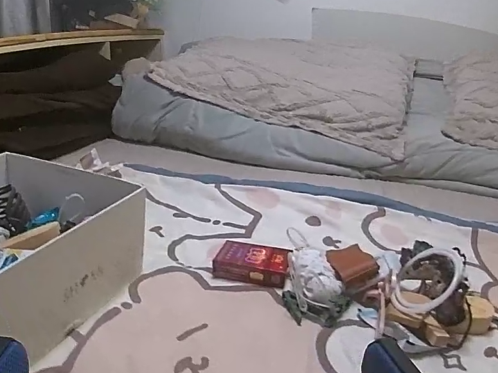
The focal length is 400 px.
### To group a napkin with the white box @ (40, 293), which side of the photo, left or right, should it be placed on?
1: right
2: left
2

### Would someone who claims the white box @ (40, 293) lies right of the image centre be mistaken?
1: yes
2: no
1

